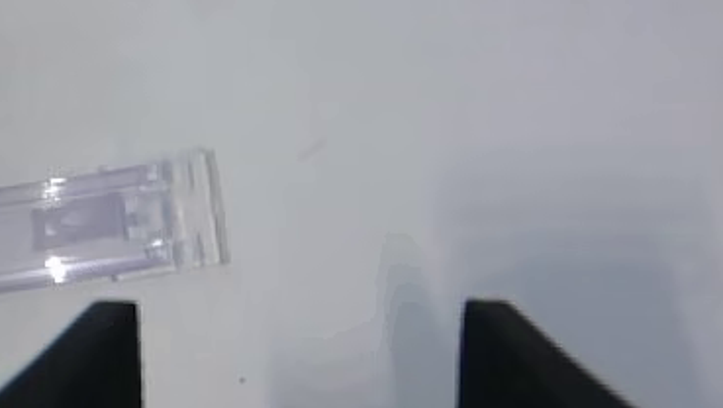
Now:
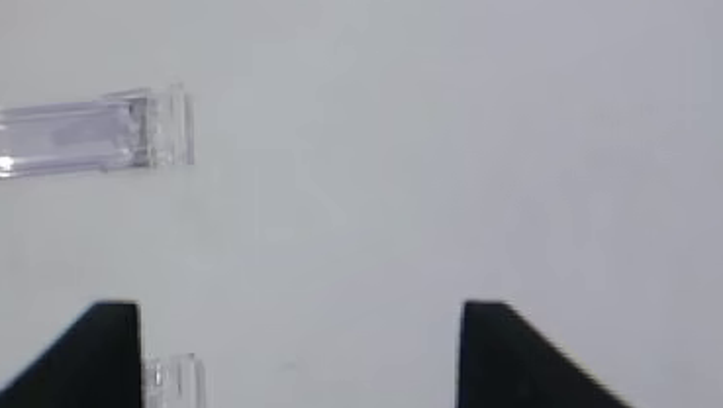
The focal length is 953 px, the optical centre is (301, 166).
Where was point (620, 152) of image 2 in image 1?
out of view
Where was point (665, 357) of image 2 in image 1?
[709, 126]
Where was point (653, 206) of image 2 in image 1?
out of view
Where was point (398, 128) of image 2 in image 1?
out of view
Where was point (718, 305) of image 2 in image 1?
out of view
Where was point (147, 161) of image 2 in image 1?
out of view
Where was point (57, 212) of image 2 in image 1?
out of view
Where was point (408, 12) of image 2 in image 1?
out of view
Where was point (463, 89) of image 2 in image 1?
out of view
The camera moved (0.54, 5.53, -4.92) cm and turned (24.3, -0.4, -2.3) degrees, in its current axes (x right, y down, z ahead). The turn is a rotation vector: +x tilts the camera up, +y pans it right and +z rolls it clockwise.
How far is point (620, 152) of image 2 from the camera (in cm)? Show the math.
In image 1: out of view, so can't triangulate
Depth ≈ 39.5 cm
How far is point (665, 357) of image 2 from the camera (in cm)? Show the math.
In image 1: (709, 126)
Lens distortion: small
Corrected for the turn = (709, 126) rotated by (-24.3, 0.4, 2.3) degrees = (743, 568)
Disparity in y = 568 − 357 = 211 px
Pixels from centre = 568 − 166 = 402 px
Depth = (focal length × move down − pixels from centre × move ahead) / disparity = (953 × 5.53 − 402 × (-4.92)) / 211 = (5270.09 − (-1977.84)) / 211 = 7247.93 / 211 = 34.4 cm
